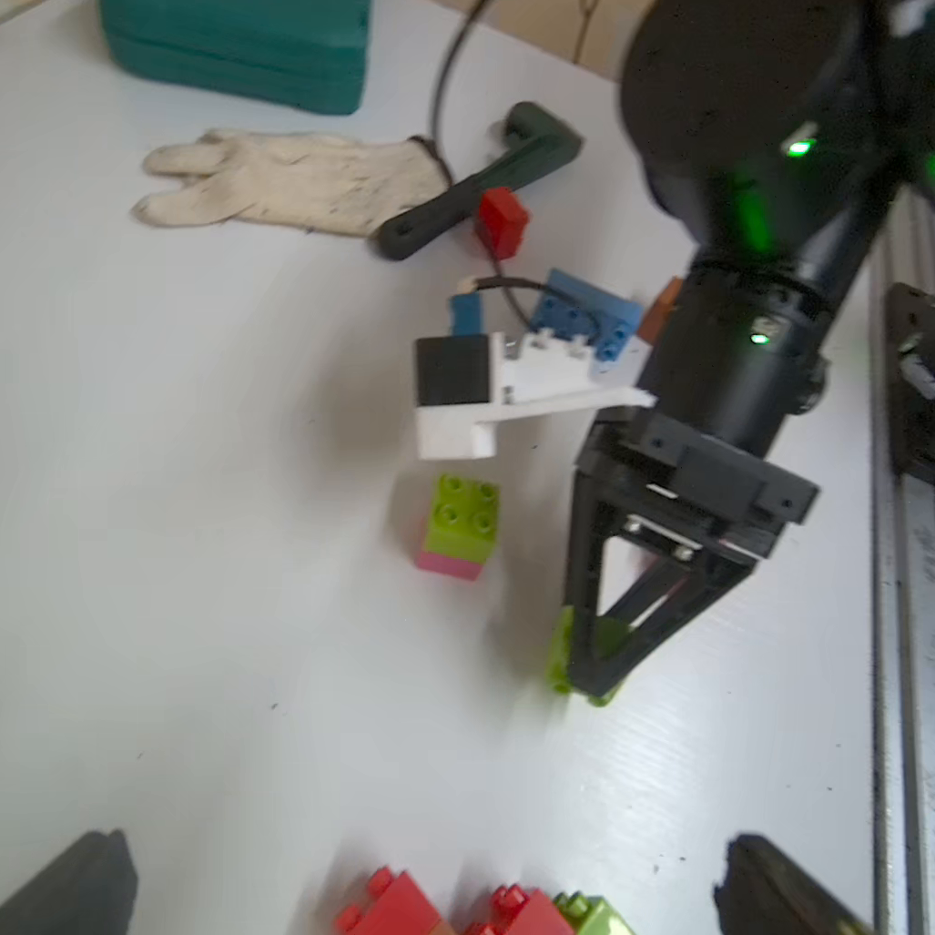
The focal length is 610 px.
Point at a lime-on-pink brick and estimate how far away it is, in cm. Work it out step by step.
Pixel: (455, 527)
Edges: (449, 577), (474, 480)
Size in the image = √((474 - 449)² + (577 - 480)²) = 100 px
Physical size ≈ 4.8 cm
Depth = focal length · physical size / size in the image = 610 · 4.8 / 100 = 29.3 cm
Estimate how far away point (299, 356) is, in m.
0.361
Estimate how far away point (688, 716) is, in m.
0.299
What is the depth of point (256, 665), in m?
0.272
